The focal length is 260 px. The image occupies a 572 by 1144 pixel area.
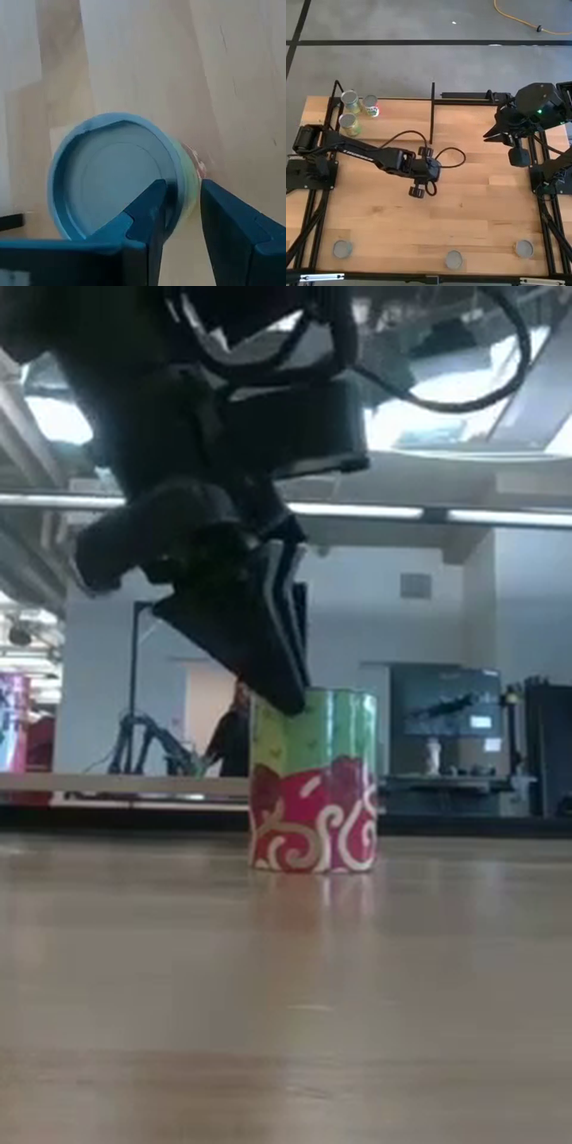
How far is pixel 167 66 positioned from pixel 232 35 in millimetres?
52

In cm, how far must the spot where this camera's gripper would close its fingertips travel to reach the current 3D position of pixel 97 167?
4.4

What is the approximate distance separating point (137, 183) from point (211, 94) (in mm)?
98

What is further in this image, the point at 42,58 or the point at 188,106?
the point at 42,58

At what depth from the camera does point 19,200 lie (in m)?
0.24

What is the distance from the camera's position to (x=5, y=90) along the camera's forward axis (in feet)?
0.85

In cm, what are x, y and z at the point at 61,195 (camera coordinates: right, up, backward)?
(-4.0, -2.6, -13.1)

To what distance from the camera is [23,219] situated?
0.23 m

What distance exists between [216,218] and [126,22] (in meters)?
0.19

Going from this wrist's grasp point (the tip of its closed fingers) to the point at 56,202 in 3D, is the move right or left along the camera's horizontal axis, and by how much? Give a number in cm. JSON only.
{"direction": "left", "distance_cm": 5.8}

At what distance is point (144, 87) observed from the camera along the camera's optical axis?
0.20 metres

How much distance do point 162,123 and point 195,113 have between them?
0.084ft

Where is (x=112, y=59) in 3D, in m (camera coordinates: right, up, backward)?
(-0.025, 0.070, -0.217)

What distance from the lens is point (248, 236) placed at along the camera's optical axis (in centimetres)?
5.9

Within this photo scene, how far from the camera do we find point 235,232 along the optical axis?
0.07 metres

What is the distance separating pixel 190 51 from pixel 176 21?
0.03m

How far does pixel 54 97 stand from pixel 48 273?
0.22 meters

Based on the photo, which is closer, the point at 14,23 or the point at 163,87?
the point at 163,87

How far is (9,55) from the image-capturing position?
262 millimetres

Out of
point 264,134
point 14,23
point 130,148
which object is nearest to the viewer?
point 130,148

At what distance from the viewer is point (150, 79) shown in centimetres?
20.2

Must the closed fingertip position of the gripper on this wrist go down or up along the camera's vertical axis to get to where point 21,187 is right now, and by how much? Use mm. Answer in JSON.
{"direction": "down", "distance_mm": 21}

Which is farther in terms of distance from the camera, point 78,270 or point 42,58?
point 42,58

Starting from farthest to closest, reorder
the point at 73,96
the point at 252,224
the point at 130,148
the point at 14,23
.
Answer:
the point at 14,23 → the point at 73,96 → the point at 130,148 → the point at 252,224

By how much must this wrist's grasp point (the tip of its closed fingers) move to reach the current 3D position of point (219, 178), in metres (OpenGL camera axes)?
(0.036, -0.004, -0.066)

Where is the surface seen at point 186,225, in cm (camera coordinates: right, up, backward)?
(3.1, -5.8, -17.9)

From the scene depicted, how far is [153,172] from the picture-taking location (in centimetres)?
11.8
